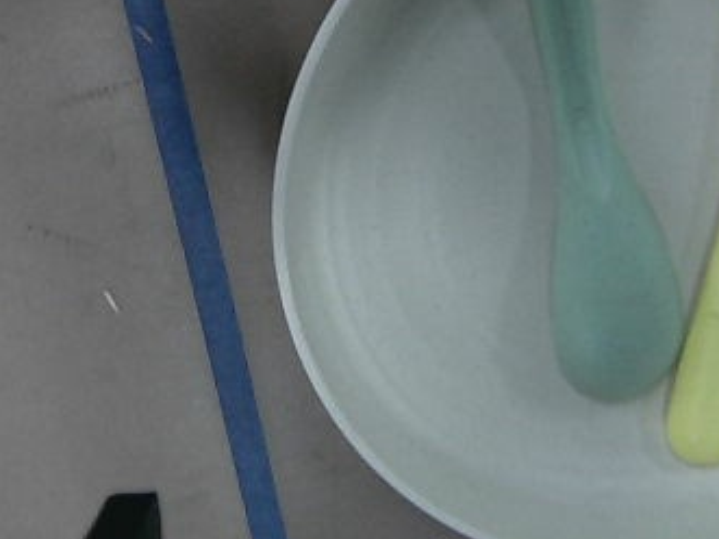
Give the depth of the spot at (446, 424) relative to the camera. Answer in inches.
11.6 inches
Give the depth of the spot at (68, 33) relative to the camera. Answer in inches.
9.9 inches
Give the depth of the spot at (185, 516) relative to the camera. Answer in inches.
11.8 inches
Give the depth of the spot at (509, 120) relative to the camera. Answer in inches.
10.5 inches
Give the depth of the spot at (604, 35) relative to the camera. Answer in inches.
10.2 inches
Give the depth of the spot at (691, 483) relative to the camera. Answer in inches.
12.0 inches
